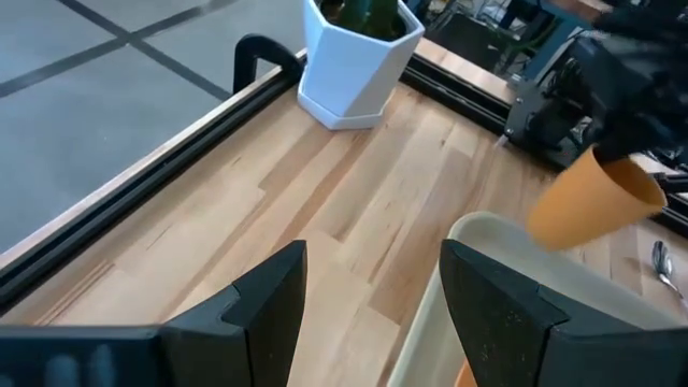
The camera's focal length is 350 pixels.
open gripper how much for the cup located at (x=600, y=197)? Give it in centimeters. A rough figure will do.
7

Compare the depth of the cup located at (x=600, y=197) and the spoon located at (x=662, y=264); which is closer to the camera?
cup

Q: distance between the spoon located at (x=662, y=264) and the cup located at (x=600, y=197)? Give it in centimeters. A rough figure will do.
29

